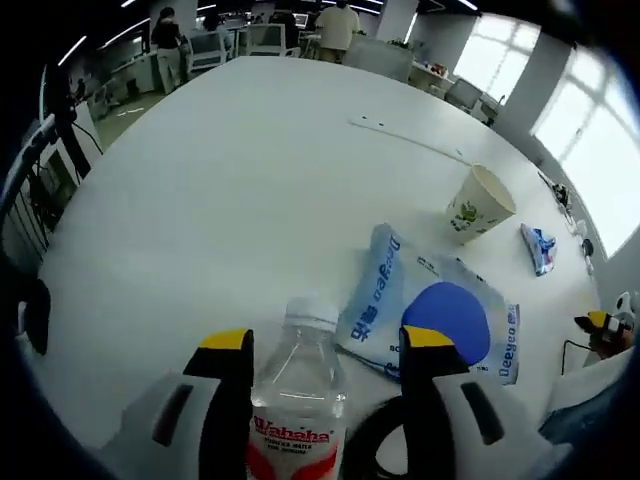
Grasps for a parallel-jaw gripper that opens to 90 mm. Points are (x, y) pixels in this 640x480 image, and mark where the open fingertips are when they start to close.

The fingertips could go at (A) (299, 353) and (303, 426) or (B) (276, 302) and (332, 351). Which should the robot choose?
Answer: B

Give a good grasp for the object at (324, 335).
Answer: [[275, 301], [335, 351]]

